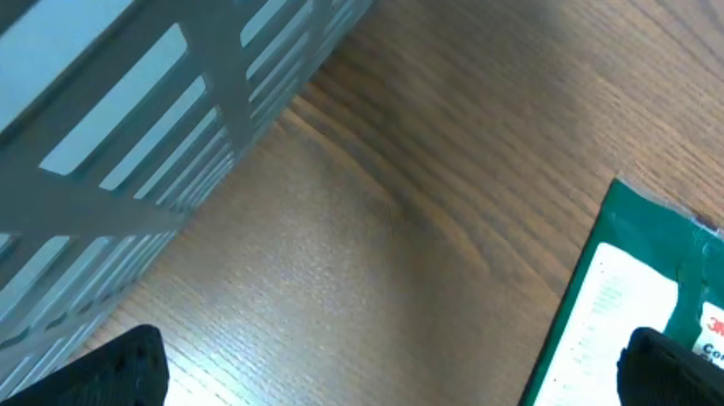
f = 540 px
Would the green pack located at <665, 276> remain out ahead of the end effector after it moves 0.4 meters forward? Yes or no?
no
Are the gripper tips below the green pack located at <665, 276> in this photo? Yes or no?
Yes.
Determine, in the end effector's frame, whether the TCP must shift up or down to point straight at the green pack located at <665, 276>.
It's down in the gripper's frame.
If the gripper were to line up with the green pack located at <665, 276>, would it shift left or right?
My answer: right.
